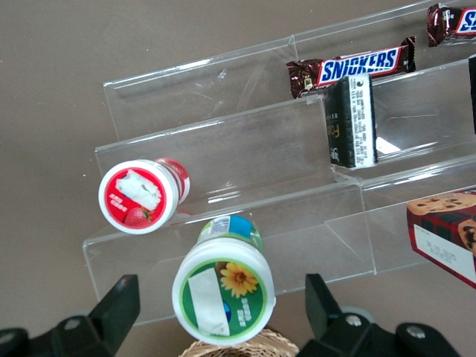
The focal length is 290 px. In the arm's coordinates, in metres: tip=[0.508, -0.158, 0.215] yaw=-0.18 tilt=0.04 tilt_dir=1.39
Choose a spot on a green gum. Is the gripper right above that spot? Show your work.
Green gum: pixel (224, 288)
Going straight down, the gripper lands at: (223, 277)
Offset right in the picture ≈ 0.001 m
Offset up in the picture ≈ -0.003 m
Picture right, in the arm's axes = (cos(yaw), sin(yaw)) = (cos(-0.18), sin(-0.18)) = (0.984, -0.179)
Picture up, in the arm's axes = (-sin(yaw), cos(yaw)) = (0.179, 0.984)
Move = offset right × picture right + offset up × picture up = 0.001 × (0.984, -0.179) + (-0.003) × (0.179, 0.984) = (0.000, -0.003) m
Target = tip + move = (0.508, -0.158) + (0.000, -0.003) = (0.508, -0.161) m
Length of the move = √(0.000² + (-0.003)²) = 0.003 m
Lined up (within 0.02 m)? 0.003 < 0.02, so yes
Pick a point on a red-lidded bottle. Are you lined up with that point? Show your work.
Red-lidded bottle: pixel (142, 195)
Going straight down, the gripper lands at: (223, 277)
Offset right in the picture ≈ -0.061 m
Offset up in the picture ≈ 0.038 m
Picture right, in the arm's axes = (cos(yaw), sin(yaw)) = (cos(-0.18), sin(-0.18)) = (0.984, -0.179)
Picture up, in the arm's axes = (-sin(yaw), cos(yaw)) = (0.179, 0.984)
Move = offset right × picture right + offset up × picture up = -0.061 × (0.984, -0.179) + 0.038 × (0.179, 0.984) = (-0.053, 0.048) m
Target = tip + move = (0.508, -0.158) + (-0.053, 0.048) = (0.455, -0.110) m
Length of the move = √((-0.053)² + 0.048²) = 0.072 m
Lined up (within 0.02 m)? 0.072 ≥ 0.02, so no
